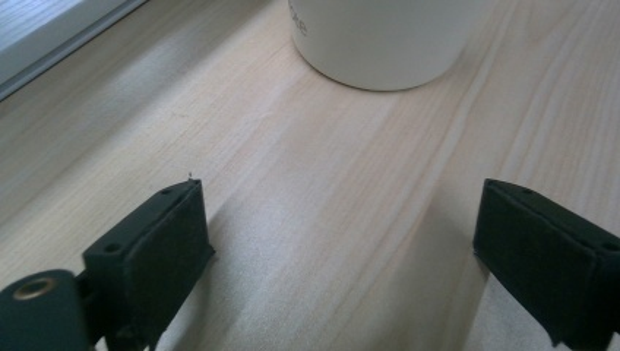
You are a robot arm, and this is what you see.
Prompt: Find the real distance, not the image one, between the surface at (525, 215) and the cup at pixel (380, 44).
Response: 7.3 centimetres

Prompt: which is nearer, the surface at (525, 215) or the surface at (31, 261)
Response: the surface at (525, 215)

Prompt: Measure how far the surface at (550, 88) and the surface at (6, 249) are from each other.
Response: 21.7 centimetres

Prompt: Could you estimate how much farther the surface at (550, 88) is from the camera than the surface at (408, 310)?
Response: 3.7 centimetres

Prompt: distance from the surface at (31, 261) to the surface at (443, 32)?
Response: 16.1 centimetres

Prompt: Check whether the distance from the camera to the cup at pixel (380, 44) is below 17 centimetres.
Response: yes

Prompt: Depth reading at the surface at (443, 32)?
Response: 11.2 centimetres

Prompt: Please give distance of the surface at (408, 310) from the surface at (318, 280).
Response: 2.9 centimetres

